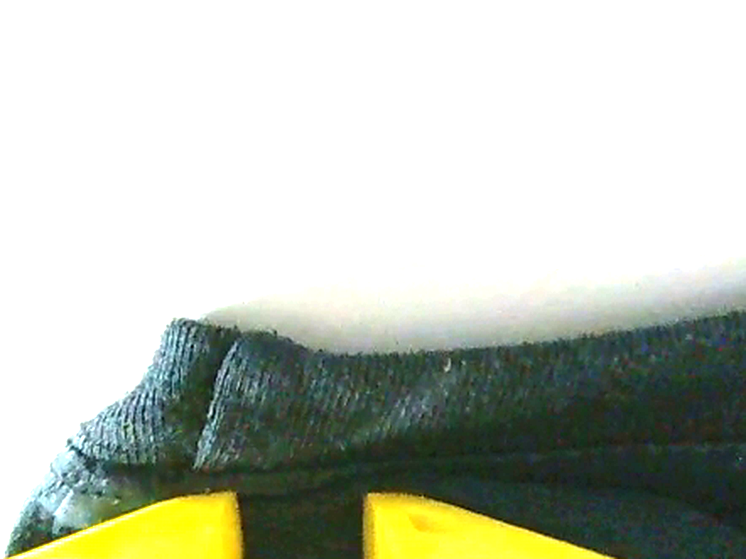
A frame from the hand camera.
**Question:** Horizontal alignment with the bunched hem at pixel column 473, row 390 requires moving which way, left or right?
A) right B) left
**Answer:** A

